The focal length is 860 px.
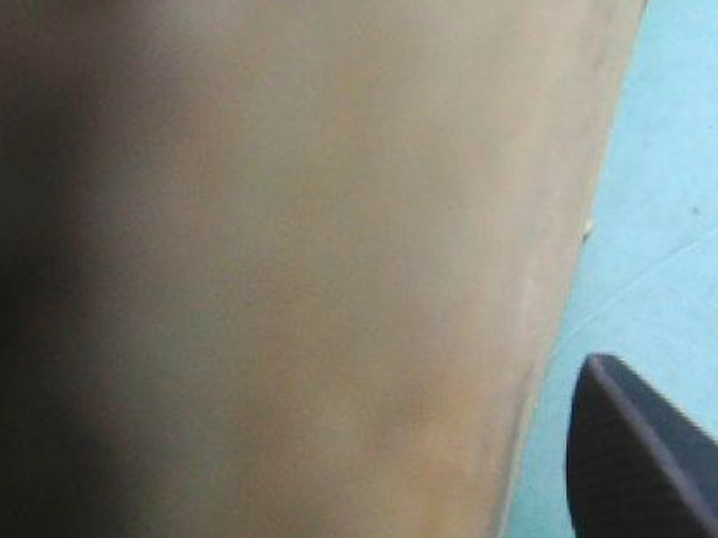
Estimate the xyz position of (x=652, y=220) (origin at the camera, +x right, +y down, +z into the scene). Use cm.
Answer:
(6.8, -1.1, 20.0)

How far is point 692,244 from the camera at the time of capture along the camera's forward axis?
0.197 m

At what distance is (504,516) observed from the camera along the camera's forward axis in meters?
0.187

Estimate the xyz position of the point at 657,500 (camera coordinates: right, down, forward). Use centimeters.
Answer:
(3.1, 2.4, 9.1)

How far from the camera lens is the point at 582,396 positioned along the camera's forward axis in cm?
11.4

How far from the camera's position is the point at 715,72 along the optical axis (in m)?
0.211

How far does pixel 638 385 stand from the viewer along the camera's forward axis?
0.109 m

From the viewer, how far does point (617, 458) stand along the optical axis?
0.335ft

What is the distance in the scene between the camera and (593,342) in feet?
0.629

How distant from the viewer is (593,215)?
20.4 centimetres

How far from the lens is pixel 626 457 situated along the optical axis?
0.099 m

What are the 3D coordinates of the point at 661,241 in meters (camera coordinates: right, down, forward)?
(0.070, -0.006, 0.198)
